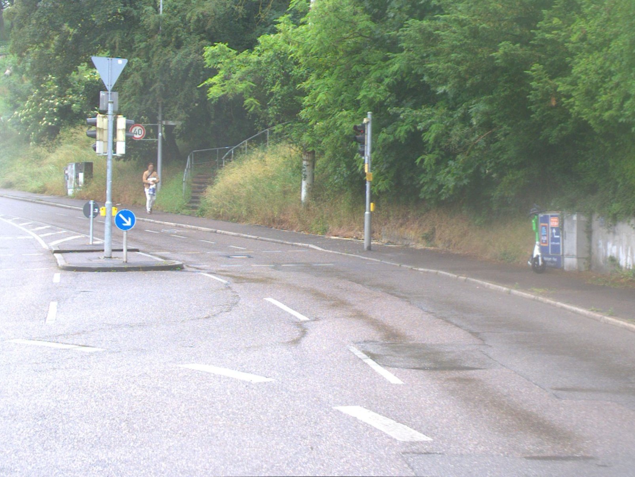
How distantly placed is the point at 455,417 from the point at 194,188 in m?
39.1

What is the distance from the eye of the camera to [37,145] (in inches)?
2777

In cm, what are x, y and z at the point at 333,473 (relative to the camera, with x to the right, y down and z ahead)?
(10, 138, 807)

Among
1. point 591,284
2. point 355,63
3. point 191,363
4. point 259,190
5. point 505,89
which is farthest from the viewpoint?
point 259,190

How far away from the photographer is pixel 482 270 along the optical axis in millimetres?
26116

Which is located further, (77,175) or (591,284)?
(77,175)

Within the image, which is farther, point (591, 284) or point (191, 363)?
point (591, 284)

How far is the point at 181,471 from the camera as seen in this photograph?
26.6 ft

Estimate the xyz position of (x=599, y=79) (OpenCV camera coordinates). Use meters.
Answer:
(4.14, -2.32, 20.02)

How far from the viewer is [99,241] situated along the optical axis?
33.0 meters

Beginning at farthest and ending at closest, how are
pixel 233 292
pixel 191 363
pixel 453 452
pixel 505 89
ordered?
1. pixel 505 89
2. pixel 233 292
3. pixel 191 363
4. pixel 453 452

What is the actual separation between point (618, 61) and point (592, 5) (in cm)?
258

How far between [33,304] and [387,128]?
1693 cm

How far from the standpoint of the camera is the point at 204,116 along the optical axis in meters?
53.6

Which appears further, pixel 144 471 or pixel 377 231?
pixel 377 231

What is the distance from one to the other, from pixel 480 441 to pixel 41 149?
196ft

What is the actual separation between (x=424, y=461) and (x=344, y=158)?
95.3 ft

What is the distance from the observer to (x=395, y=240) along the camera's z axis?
35599mm

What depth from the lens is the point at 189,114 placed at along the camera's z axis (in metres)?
51.0

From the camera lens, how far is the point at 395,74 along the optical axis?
3333 centimetres

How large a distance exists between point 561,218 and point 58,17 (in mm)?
30241

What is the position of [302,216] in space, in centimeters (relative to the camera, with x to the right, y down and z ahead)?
(-45, -66, 4088)

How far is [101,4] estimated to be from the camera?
5209 cm
